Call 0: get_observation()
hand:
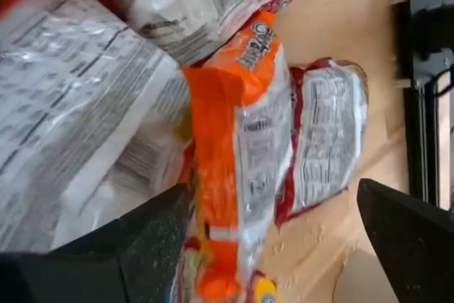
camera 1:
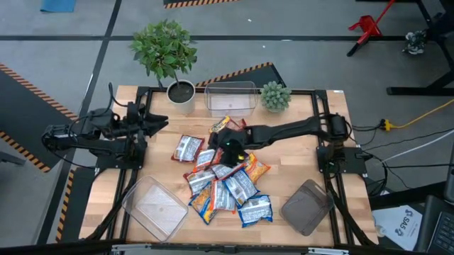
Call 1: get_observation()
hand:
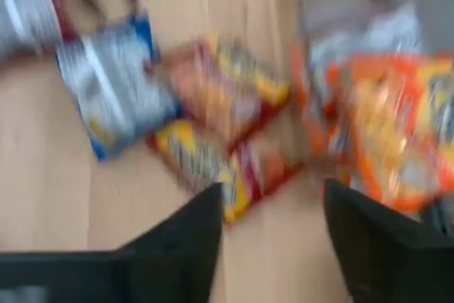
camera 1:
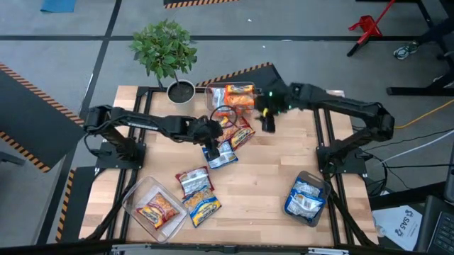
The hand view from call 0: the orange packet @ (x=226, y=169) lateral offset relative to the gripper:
left by 1.9 cm
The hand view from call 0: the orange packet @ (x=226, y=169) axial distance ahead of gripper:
2.1 cm
